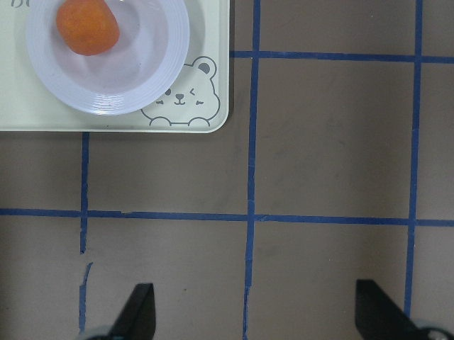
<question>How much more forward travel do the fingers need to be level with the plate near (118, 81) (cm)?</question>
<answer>33.5</answer>
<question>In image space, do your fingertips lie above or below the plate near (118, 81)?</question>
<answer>Below</answer>
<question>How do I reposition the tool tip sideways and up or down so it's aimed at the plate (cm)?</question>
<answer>left 17.2 and up 15.1</answer>
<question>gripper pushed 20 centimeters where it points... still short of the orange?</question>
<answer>Yes</answer>
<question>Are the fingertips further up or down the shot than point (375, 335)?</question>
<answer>Up</answer>
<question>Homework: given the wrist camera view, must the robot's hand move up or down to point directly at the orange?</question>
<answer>up</answer>
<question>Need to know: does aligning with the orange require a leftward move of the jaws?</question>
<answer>Yes</answer>
